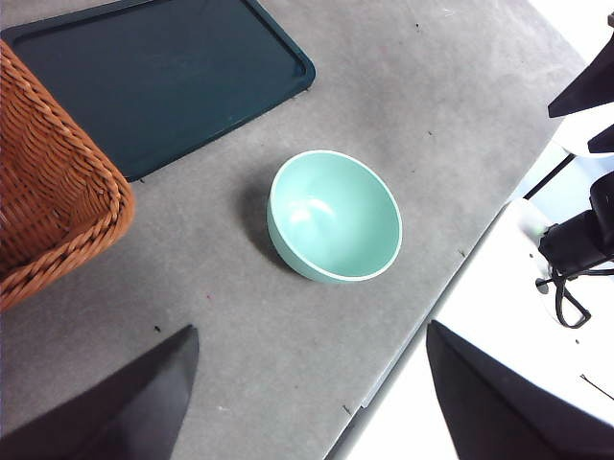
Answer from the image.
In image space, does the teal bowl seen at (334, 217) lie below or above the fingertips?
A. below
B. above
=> B
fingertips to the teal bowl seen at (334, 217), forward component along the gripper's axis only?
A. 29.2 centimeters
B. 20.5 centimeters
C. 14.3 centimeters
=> A
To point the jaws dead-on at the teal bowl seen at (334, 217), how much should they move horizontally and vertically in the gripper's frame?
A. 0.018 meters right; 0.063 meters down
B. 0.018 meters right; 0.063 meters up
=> A
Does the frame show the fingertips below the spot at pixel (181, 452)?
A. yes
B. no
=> B
